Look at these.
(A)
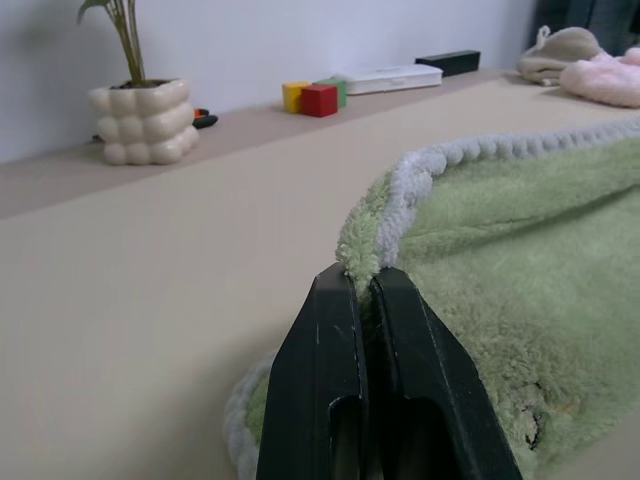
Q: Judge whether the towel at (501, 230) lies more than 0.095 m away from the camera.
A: Yes.
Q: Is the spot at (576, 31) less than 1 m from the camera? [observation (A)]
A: Yes.
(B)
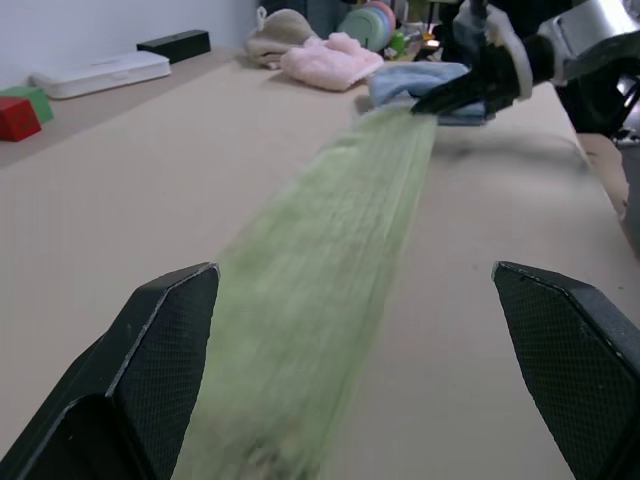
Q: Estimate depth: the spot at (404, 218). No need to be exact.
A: Roughly 0.31 m.
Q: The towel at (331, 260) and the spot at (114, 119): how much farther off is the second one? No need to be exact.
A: Roughly 0.25 m.
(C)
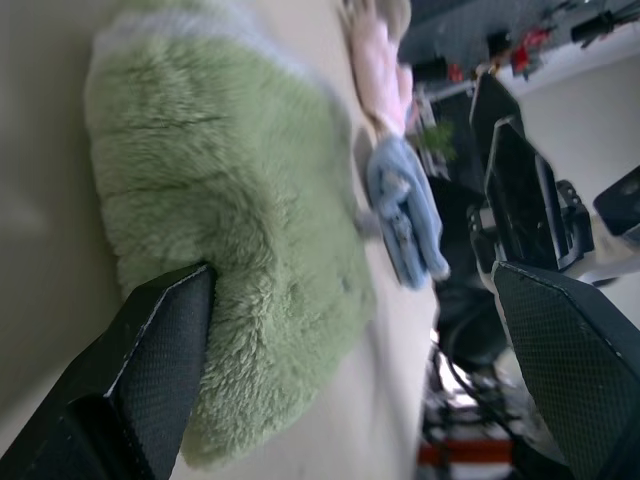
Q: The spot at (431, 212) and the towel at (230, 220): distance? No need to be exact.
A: Roughly 0.37 m.
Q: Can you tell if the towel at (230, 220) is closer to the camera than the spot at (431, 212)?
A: Yes.
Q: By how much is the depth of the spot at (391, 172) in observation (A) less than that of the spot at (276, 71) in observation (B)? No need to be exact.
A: 0.61 m.
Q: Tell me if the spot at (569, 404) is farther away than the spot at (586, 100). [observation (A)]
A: No.
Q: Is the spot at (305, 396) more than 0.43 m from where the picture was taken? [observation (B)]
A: No.
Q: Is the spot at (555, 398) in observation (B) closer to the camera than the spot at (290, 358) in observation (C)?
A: Yes.
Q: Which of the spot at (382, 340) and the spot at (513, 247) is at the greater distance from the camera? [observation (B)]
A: The spot at (513, 247).
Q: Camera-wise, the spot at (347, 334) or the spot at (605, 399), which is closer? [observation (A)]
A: The spot at (347, 334).
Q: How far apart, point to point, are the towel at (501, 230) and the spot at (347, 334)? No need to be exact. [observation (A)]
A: Roughly 0.08 m.
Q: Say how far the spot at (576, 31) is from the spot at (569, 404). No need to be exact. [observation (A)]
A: Roughly 0.89 m.
